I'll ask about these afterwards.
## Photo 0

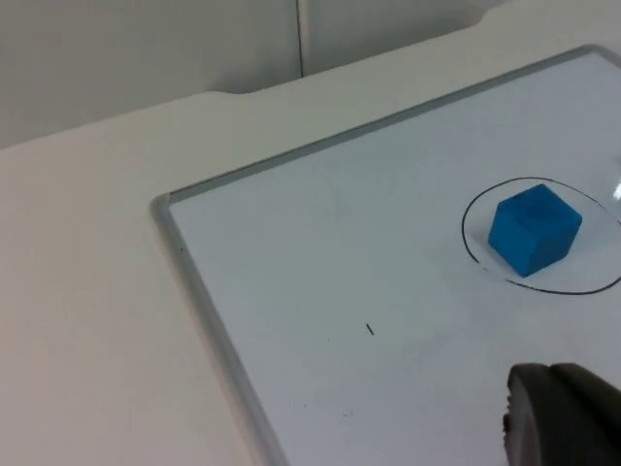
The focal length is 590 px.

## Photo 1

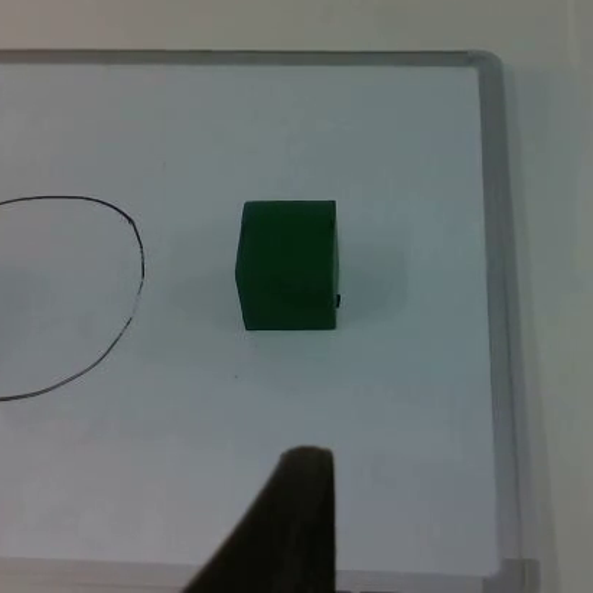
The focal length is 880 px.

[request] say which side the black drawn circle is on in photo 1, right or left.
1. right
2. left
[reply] 2
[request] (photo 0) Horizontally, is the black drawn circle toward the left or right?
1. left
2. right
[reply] 2
